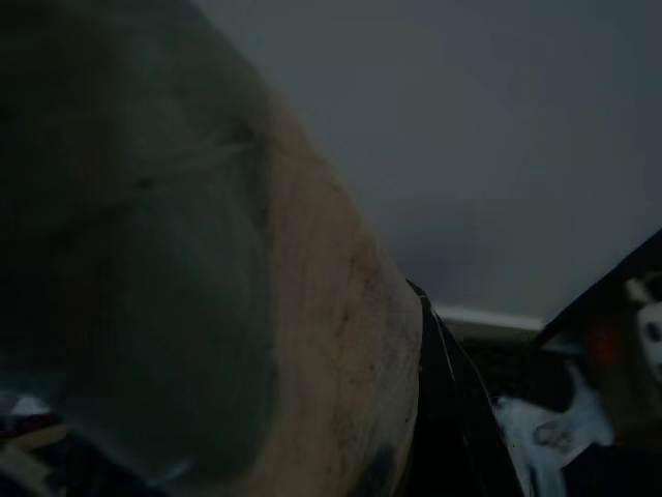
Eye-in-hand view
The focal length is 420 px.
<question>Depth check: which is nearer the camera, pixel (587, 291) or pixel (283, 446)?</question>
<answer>Pixel (283, 446).</answer>
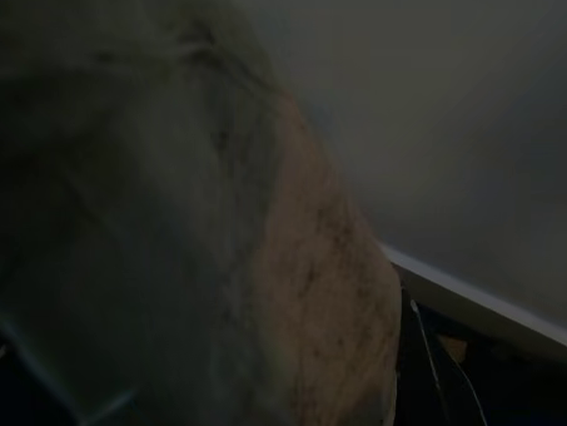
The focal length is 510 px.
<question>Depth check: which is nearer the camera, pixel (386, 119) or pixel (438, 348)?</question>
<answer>Pixel (438, 348).</answer>
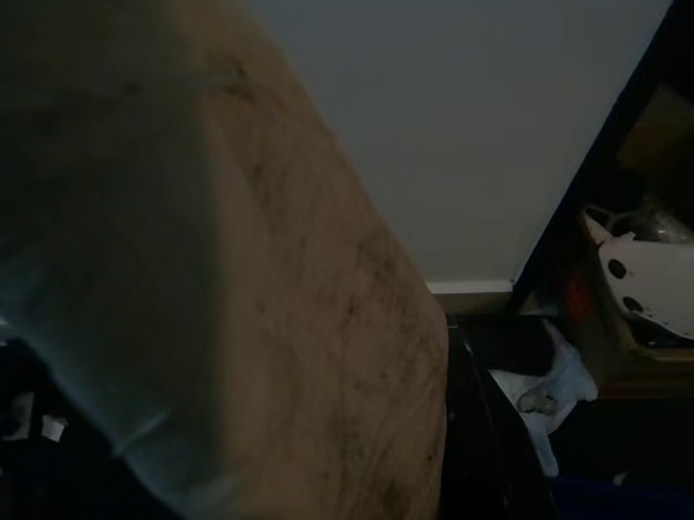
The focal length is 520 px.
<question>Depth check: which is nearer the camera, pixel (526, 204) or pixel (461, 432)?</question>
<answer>Pixel (461, 432).</answer>
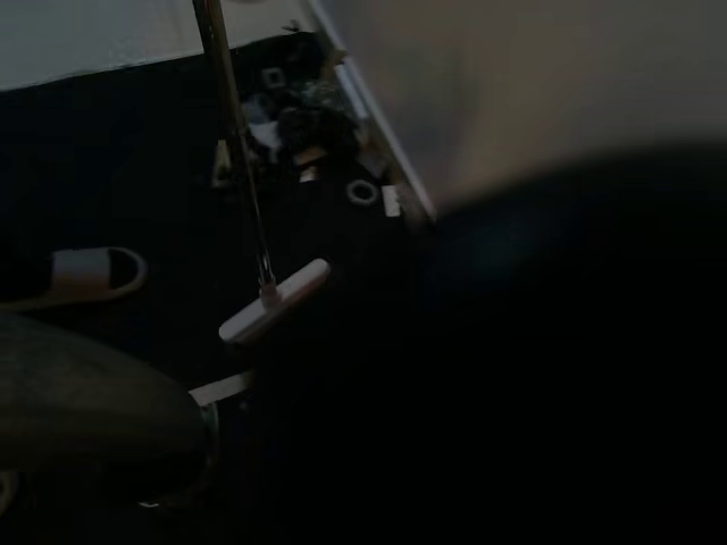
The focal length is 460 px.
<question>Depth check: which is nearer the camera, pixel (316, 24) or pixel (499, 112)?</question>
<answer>Pixel (499, 112).</answer>
